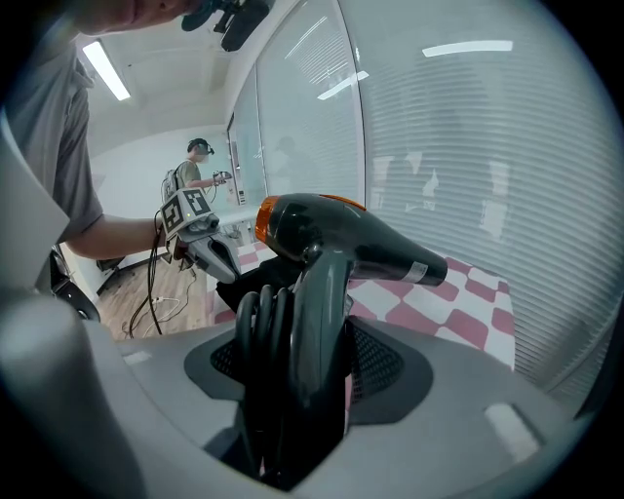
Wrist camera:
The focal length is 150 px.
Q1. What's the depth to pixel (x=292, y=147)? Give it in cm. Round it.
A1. 84

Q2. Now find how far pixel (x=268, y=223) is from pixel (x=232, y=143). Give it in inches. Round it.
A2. 129

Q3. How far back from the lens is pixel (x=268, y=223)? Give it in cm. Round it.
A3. 13

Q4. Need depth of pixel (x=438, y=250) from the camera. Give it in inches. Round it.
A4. 16

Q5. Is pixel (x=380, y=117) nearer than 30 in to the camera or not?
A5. yes

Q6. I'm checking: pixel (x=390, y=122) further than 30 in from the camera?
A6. no

